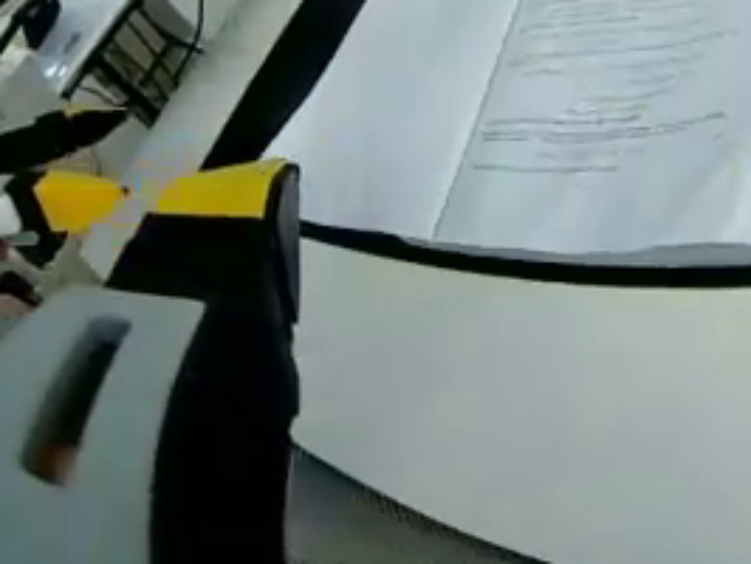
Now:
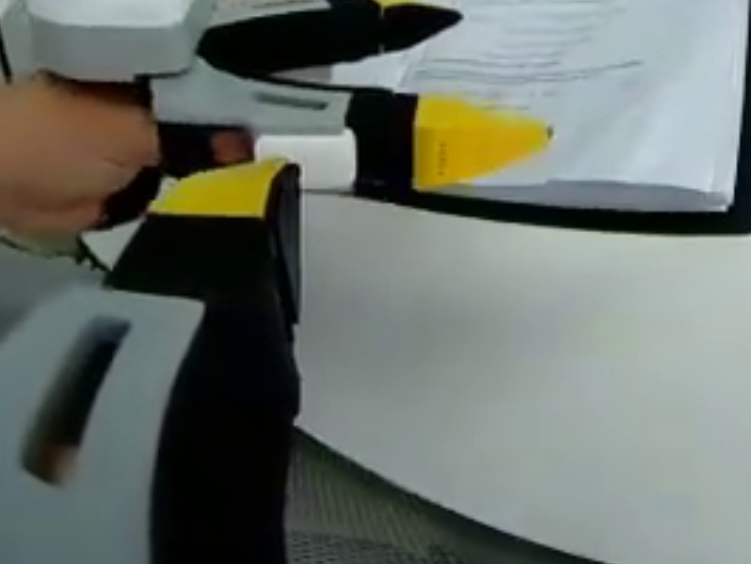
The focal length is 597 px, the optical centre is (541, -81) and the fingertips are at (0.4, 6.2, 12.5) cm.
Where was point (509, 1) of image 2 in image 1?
[573, 52]
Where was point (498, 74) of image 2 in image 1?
[575, 133]
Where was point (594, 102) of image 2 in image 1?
[685, 159]
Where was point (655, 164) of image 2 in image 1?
out of view
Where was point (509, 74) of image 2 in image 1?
[587, 132]
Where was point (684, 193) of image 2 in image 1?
out of view
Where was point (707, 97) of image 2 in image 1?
out of view
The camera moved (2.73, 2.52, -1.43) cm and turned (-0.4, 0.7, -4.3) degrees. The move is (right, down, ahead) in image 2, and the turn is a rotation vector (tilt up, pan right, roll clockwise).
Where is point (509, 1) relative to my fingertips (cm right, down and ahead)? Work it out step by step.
Same point in image 1: (573, 52)
Lens distortion: small
Without the rotation = (573, 52) rotated by (0.4, -0.7, 4.3) degrees = (556, 49)
Parallax in y = 49 - 1 = 48 px
Pixels from centre = 49 - (-81) = 130 px
Depth = (focal length * move down - pixels from centre * move ahead) / parallax = (597 * 2.52 - 130 * (-1.43)) / 48 = (1504.44 - (-185.9)) / 48 = 1690.34 / 48 = 35.2 cm
Right of the camera = (x - centre x) * depth / focal length = (509 - 541) * 35.2 / 597 = -1.9 cm
Down from the camera = (y - centre y) * depth / focal length = (1 - (-81)) * 35.2 / 597 = 4.8 cm
From the fingertips = (right, down, depth) - fingertips = (-1.9, 4.8, 35.2) - (0.4, 6.2, 12.5) = (-2.3, -1.4, 22.7) cm
Would the fingertips close on that exact spot? no
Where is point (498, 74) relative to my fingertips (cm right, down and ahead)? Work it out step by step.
Same point in image 1: (575, 133)
Lens distortion: too large to triangulate
Depth by eye: about 29.5 cm
Right of the camera: about -2.2 cm
Down from the camera: about 7.9 cm
From the fingertips = (right, down, depth) - fingertips = (-2.2, 7.9, 29.5) - (0.4, 6.2, 12.5) = (-2.6, 1.7, 17.0) cm
Would the fingertips close on that exact spot? no
